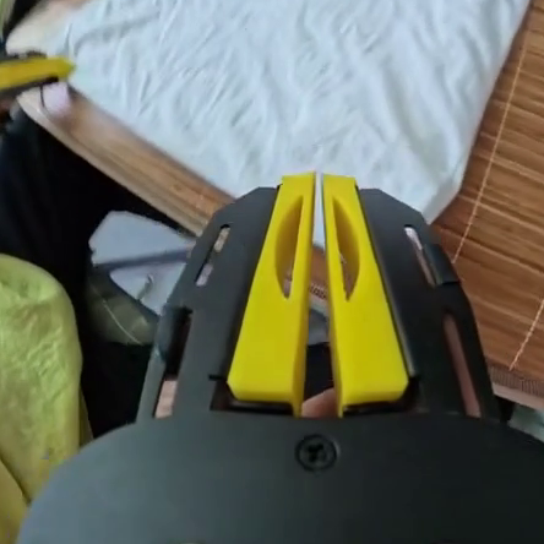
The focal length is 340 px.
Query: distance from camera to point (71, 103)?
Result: The camera is 34.7 centimeters from point (71, 103).
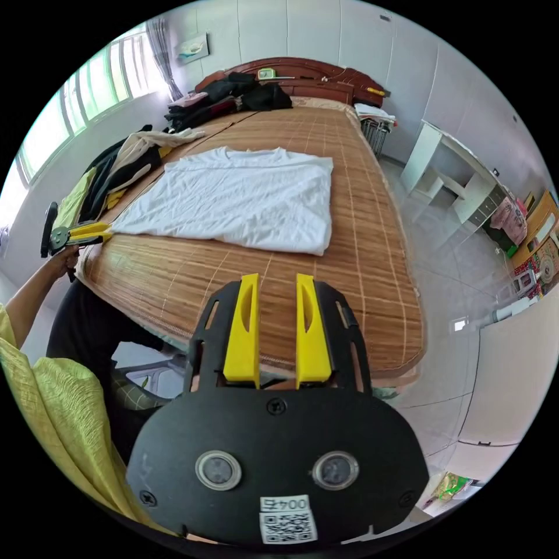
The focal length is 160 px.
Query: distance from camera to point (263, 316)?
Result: The camera is 18.2 centimeters from point (263, 316).
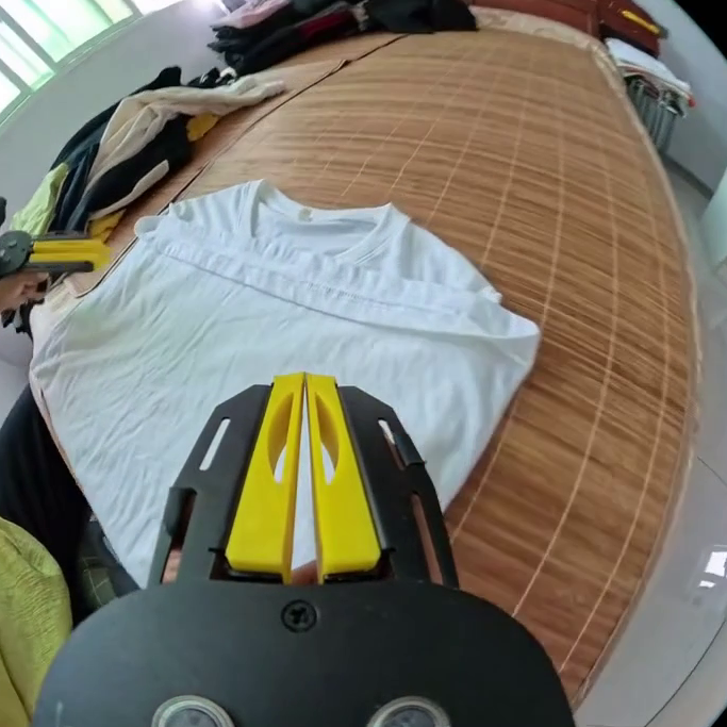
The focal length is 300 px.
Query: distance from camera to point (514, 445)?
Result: The camera is 18.9 centimeters from point (514, 445).
